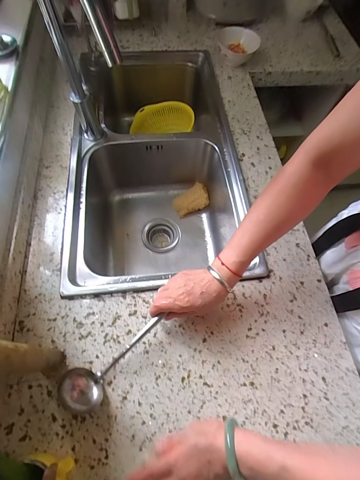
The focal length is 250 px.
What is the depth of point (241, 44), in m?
0.736
